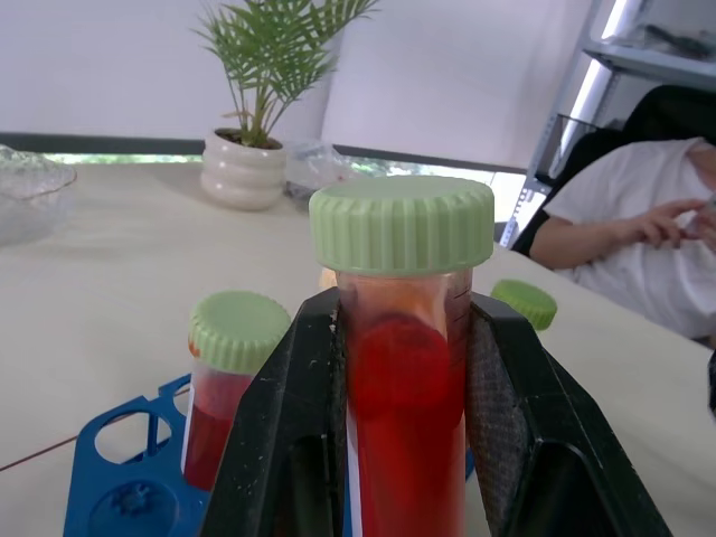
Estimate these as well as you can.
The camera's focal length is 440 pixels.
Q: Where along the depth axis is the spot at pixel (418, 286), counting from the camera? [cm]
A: Depth: 7.5 cm.
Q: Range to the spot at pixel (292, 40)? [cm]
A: 47.2 cm.
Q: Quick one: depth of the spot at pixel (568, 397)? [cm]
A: About 6.3 cm from the camera.
